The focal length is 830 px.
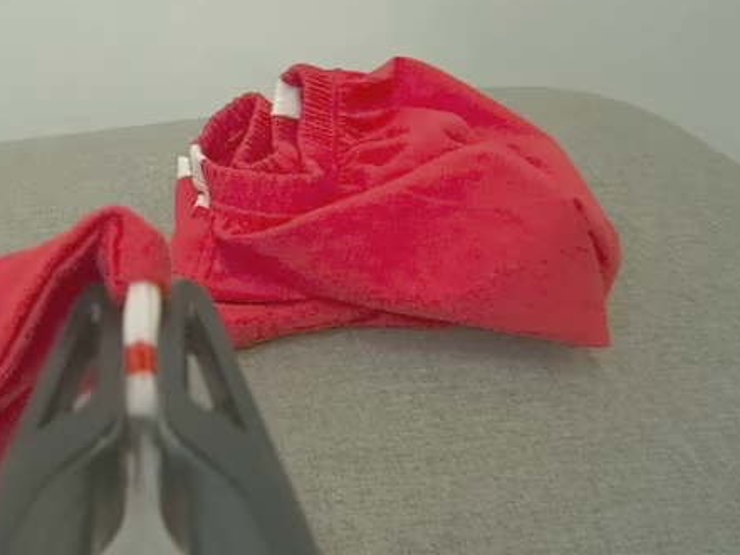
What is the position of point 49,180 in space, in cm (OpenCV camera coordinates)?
(-15.1, -4.5, 37.2)

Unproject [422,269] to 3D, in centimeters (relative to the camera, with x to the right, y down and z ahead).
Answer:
(1.5, -0.3, 26.5)

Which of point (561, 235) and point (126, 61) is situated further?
point (126, 61)

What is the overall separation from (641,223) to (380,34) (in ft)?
0.927

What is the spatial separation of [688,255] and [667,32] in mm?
356

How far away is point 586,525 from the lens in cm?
23.4

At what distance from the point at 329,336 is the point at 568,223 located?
82 millimetres

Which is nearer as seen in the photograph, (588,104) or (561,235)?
(561,235)

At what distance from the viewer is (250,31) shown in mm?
554

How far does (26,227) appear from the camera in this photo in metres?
0.335

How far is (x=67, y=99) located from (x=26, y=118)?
33 millimetres

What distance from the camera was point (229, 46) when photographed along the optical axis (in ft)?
1.821

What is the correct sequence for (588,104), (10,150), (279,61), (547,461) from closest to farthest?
(547,461) → (10,150) → (588,104) → (279,61)

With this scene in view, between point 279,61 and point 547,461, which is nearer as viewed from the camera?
point 547,461

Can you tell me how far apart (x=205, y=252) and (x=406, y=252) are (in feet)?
0.230

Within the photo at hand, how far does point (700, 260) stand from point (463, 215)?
0.120 meters

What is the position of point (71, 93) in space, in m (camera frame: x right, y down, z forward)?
(-0.204, -0.127, 0.540)

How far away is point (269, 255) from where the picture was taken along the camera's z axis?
0.265 metres

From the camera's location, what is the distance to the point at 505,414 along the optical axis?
263 millimetres

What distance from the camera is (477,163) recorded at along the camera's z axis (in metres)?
0.273

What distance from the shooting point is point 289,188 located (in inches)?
10.82

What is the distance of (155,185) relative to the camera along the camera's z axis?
36.9cm

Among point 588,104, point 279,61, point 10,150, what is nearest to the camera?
point 10,150
